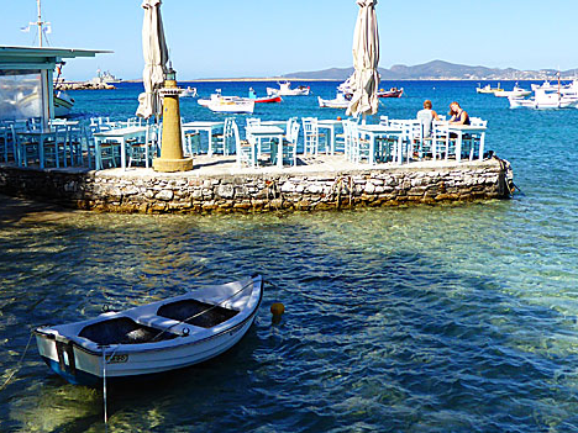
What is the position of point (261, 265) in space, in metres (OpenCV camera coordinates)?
(-0.47, 0.82, 11.32)

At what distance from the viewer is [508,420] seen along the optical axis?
249 inches

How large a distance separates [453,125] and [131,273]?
11.4m

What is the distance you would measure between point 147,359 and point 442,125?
14.1 metres

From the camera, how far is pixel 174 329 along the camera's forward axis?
6963 mm

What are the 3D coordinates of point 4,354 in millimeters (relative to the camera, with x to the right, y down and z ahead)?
(-3172, 1540, 7313)

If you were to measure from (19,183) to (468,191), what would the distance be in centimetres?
1145

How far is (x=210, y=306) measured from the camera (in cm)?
789

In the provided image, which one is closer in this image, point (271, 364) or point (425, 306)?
point (271, 364)

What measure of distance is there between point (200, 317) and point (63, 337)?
5.99 feet

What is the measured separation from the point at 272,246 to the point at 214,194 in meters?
3.67

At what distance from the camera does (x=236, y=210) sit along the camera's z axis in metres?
16.1

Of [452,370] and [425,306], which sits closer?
[452,370]

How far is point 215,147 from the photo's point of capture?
2236 centimetres

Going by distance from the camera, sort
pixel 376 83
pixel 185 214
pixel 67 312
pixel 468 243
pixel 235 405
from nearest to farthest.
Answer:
pixel 235 405, pixel 67 312, pixel 468 243, pixel 185 214, pixel 376 83

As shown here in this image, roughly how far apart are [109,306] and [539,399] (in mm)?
5364

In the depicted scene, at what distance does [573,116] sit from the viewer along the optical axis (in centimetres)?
6714

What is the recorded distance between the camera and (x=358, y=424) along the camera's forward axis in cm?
616

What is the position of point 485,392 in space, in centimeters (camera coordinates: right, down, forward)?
(192, 174, 685)

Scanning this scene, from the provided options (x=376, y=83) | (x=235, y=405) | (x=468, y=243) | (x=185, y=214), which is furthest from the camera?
(x=376, y=83)

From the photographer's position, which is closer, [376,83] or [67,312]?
[67,312]

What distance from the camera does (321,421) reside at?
620 centimetres

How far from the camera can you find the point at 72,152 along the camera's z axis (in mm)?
18415
